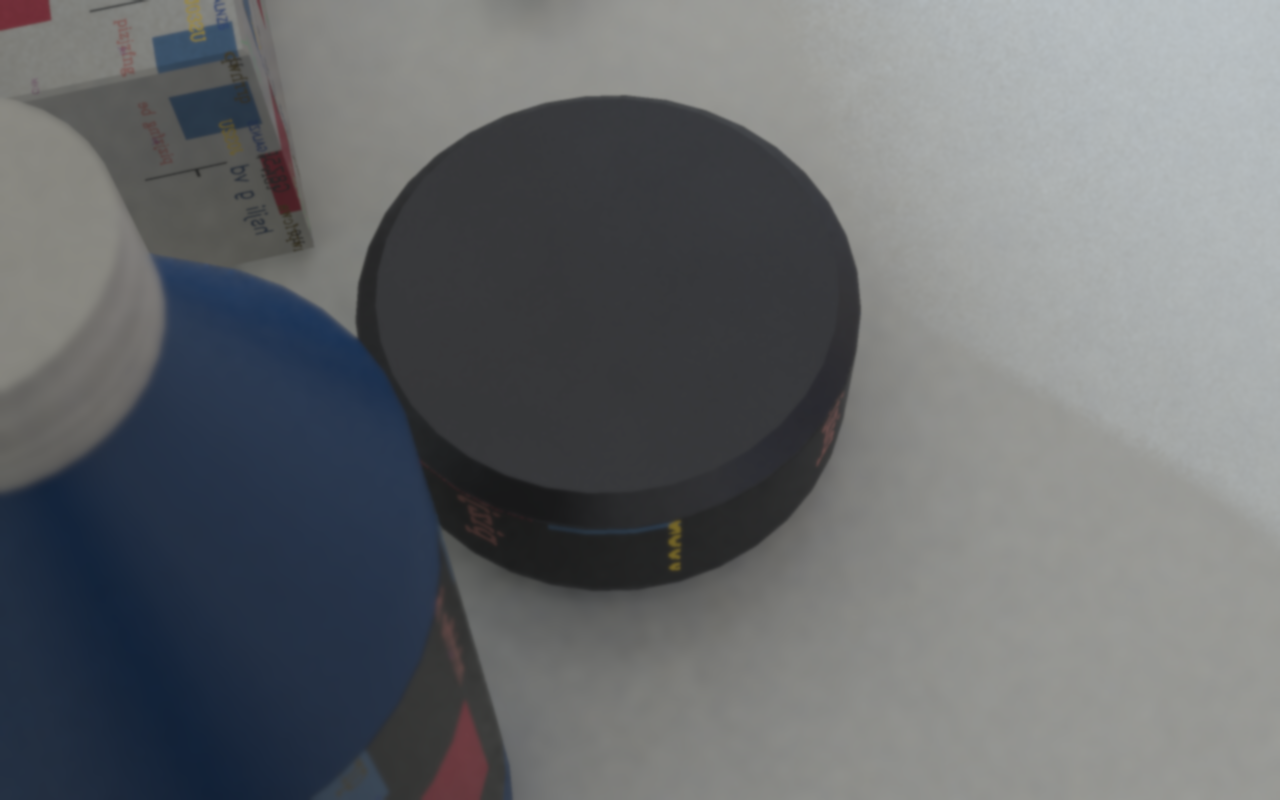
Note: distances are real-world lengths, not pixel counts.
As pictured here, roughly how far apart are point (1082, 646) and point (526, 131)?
13.0 cm

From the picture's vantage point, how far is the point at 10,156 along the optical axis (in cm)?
13.4

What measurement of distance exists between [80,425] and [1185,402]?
0.742 feet

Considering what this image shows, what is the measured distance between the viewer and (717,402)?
0.270m

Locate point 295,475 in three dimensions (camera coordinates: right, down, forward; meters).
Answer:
(-0.032, 0.007, 0.158)

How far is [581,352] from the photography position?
27.4cm

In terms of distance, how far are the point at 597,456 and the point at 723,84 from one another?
0.360 ft

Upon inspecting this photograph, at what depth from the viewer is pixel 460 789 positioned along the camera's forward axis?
8.79 inches

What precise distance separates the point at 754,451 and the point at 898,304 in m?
0.066

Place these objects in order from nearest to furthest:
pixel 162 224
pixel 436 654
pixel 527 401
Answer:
pixel 436 654, pixel 527 401, pixel 162 224

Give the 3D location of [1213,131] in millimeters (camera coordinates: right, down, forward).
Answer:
(114, -54, 336)

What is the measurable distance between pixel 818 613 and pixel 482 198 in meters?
0.092

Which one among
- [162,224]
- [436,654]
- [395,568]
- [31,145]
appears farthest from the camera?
[162,224]

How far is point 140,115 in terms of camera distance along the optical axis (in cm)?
28.1

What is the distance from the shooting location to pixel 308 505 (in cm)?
15.9

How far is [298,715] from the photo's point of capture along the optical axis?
16.2 centimetres

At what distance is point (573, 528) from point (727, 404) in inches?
1.24

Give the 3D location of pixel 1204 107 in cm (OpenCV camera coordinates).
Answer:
(11.3, -5.9, 33.9)

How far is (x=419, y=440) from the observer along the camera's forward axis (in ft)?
0.886

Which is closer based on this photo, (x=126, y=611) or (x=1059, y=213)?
(x=126, y=611)

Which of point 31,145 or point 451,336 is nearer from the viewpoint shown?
point 31,145

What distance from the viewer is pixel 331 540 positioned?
0.161 m

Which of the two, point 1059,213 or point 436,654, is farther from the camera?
point 1059,213
